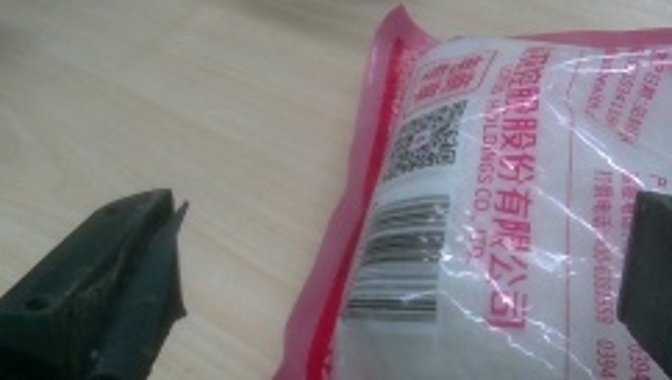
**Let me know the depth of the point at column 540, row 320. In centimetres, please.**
10.9 centimetres

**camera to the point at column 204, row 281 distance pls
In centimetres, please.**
17.7 centimetres

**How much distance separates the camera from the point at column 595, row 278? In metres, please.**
0.112 metres

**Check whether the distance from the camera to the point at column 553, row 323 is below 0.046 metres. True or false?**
false

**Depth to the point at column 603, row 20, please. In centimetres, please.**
22.6 centimetres

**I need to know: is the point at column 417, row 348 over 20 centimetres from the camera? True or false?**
false

